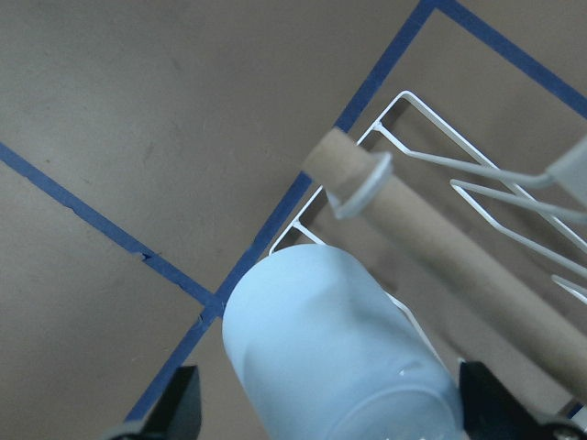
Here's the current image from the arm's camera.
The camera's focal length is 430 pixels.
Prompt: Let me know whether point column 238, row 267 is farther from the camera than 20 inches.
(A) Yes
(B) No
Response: (B) No

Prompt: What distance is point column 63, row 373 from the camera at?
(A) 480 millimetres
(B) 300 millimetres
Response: (B) 300 millimetres

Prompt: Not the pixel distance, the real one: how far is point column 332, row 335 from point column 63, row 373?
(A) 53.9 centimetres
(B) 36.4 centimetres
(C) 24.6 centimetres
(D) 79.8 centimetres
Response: (C) 24.6 centimetres

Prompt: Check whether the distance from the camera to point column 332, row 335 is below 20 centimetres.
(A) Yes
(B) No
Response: (A) Yes

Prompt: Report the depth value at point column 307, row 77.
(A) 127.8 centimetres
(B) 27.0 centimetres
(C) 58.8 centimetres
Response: (B) 27.0 centimetres

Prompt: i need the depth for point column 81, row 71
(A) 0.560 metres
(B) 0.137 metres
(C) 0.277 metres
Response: (C) 0.277 metres

